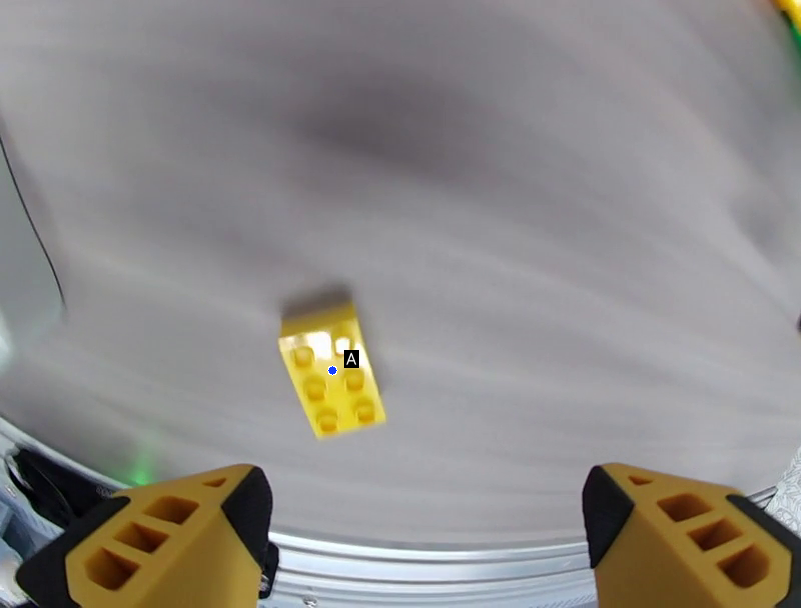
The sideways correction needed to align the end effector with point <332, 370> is 3.3 cm to the left.
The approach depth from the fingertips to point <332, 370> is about 6.8 cm.
